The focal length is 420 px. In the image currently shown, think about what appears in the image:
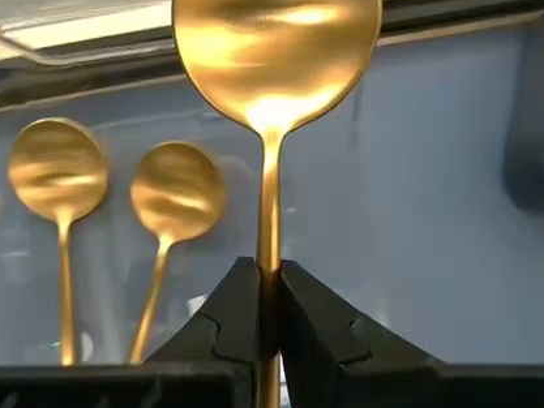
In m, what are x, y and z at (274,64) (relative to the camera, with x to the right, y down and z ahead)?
(0.000, -0.035, 0.107)

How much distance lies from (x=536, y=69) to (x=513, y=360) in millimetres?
164

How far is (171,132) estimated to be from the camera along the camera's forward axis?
22.8cm

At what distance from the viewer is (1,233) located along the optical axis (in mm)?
212

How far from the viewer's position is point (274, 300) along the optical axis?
9.2cm

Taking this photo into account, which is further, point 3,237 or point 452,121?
point 452,121

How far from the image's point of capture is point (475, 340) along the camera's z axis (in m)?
0.247

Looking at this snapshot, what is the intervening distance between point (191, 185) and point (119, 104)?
0.213 feet

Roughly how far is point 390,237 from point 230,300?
0.182 metres

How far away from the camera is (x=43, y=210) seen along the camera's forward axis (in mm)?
206

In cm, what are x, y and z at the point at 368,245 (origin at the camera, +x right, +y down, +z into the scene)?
(5.3, 2.3, 24.4)

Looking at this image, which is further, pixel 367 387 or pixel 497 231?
pixel 497 231

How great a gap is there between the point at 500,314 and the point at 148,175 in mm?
209

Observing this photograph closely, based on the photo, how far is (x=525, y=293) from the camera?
0.254m

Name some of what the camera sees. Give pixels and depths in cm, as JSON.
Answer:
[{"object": "gold spoon", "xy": [274, 43], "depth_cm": 10.6}]

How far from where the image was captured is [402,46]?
0.846 feet

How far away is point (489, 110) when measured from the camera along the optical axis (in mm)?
261

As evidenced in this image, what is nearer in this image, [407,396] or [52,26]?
[407,396]
